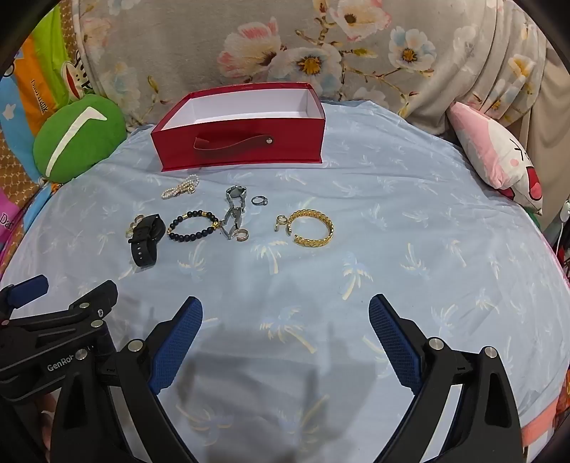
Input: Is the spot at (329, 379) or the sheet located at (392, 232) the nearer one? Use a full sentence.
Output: In the comparison between the spot at (329, 379) and the sheet located at (392, 232), the closer to the camera is the spot at (329, 379).
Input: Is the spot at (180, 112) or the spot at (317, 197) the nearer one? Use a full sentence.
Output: In the comparison between the spot at (180, 112) and the spot at (317, 197), the closer to the camera is the spot at (317, 197).
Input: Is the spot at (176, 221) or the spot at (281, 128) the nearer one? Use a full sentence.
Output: In the comparison between the spot at (176, 221) and the spot at (281, 128), the closer to the camera is the spot at (176, 221).
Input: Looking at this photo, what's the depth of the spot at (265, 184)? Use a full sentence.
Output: From where the picture was taken, the spot at (265, 184) is about 342 mm away.
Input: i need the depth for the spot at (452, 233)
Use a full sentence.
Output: Measured from the camera, the spot at (452, 233) is 279 mm away.
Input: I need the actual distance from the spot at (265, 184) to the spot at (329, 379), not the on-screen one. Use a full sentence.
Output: Measured in 3D, the distance from the spot at (265, 184) to the spot at (329, 379) is 285 mm.
